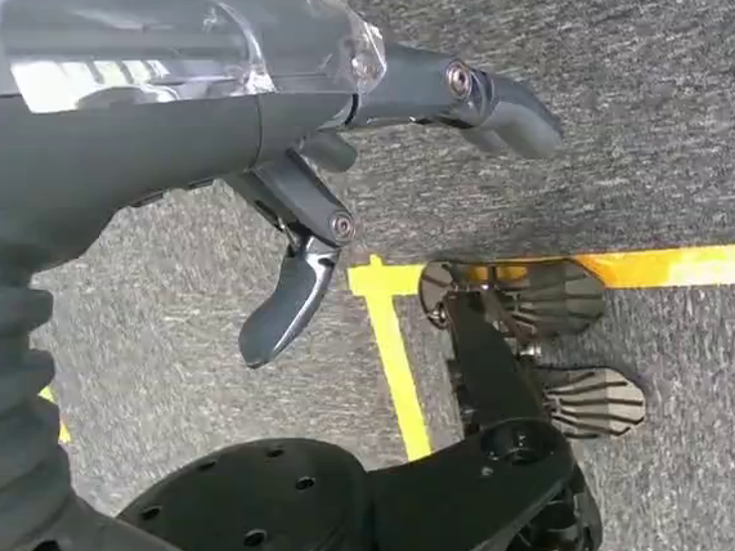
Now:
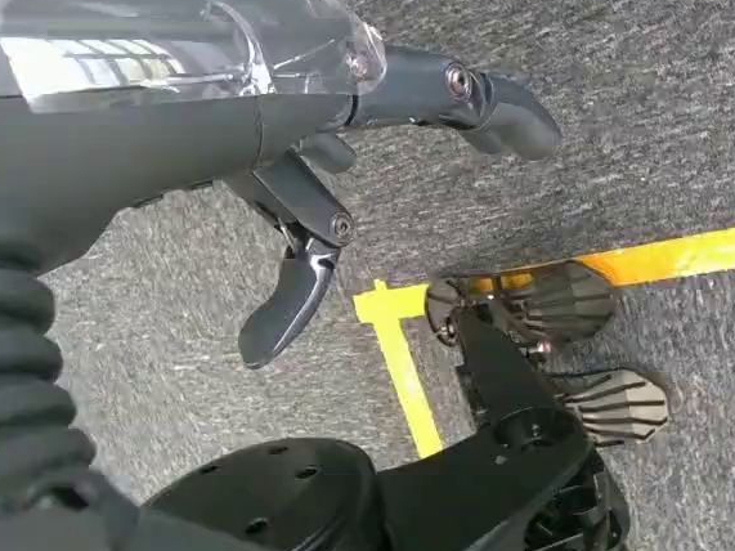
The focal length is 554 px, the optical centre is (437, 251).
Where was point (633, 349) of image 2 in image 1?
[619, 349]
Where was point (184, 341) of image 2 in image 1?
[176, 294]
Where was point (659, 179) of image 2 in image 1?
[665, 188]
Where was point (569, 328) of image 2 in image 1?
[558, 324]
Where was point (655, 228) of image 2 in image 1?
[654, 236]
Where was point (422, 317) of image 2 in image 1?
[415, 296]
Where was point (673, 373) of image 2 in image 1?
[655, 377]
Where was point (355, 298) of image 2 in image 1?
[350, 270]
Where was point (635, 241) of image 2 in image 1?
[633, 246]
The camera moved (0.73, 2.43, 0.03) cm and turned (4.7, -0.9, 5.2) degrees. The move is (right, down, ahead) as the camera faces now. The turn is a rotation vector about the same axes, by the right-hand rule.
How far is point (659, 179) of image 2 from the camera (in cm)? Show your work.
In image 1: (665, 188)
Lens distortion: small
Without the rotation = (665, 188) rotated by (-4.7, 0.9, -5.2) degrees = (669, 213)
Shift in y = 213 - 179 = 34 px
Pixels from centre = 213 - 251 = -38 px
Depth = (focal length · move down - pixels from centre · move ahead) / shift = (554 · 2.43 - (-38) · 0.03) / 34 = (1346.22 - (-1.14)) / 34 = 1347.36 / 34 = 39.6 cm
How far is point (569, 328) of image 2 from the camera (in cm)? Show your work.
In image 1: (558, 324)
Lens distortion: small
Without the rotation = (558, 324) rotated by (-4.7, 0.9, -5.2) degrees = (577, 359)
Shift in y = 359 - 328 = 31 px
Pixels from centre = 359 - 251 = 108 px
Depth = (focal length · move down - pixels from centre · move ahead) / shift = (554 · 2.43 - 108 · 0.03) / 31 = (1346.22 - 3.24) / 31 = 1342.98 / 31 = 43.3 cm
